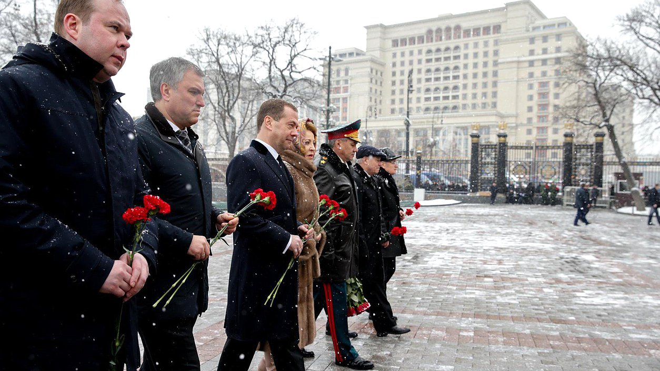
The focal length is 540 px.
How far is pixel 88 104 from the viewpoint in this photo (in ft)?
6.63

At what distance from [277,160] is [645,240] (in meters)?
16.6

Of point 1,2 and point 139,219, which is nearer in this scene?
point 139,219

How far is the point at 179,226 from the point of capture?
296 centimetres

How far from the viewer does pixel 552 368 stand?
4730 mm

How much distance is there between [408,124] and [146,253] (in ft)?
118

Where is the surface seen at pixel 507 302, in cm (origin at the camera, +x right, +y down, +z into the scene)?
(250, 164, 754)

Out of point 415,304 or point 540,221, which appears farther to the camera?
point 540,221

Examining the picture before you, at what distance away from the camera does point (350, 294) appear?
533cm

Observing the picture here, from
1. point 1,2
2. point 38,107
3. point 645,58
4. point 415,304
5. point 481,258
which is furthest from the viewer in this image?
point 645,58

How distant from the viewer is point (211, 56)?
3058 cm

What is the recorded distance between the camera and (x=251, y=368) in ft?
15.4

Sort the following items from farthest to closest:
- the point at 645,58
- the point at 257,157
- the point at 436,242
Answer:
the point at 645,58, the point at 436,242, the point at 257,157

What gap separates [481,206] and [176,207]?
31.8 m

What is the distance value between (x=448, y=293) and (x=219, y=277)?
384 centimetres

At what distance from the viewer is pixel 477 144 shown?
3747 cm

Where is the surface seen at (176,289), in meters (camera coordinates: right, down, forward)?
(-0.80, 0.55, 2.80)

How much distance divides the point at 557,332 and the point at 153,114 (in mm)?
5026

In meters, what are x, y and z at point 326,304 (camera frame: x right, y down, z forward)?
(-0.04, 1.07, 4.81)

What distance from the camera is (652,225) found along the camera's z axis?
22688 millimetres

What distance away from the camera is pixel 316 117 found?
3014 inches

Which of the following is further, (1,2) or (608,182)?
(608,182)

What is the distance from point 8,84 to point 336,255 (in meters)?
3.32
